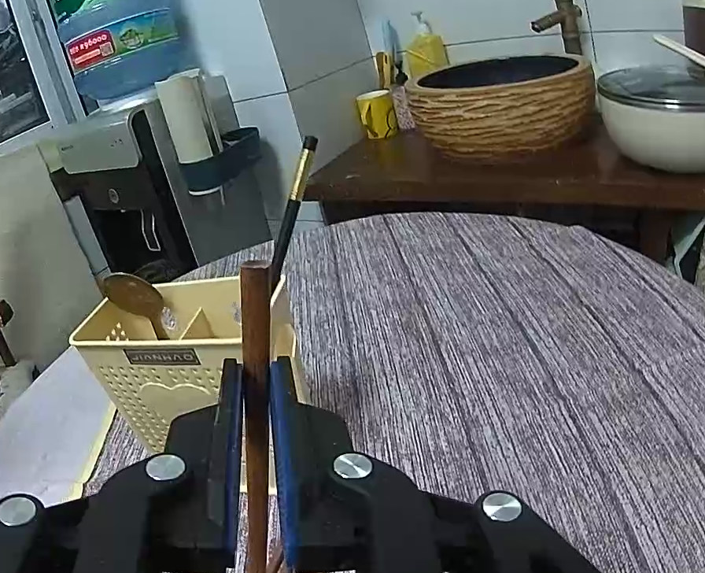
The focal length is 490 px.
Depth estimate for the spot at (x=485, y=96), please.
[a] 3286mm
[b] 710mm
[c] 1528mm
[b] 710mm
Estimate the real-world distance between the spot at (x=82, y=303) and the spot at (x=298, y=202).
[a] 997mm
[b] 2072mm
[a] 997mm
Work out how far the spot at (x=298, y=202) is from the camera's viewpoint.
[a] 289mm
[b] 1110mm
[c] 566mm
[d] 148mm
[a] 289mm
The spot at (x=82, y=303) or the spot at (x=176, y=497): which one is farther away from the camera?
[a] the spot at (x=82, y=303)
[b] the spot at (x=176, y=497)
[a] the spot at (x=82, y=303)
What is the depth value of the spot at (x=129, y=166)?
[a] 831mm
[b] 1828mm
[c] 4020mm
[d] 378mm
[a] 831mm
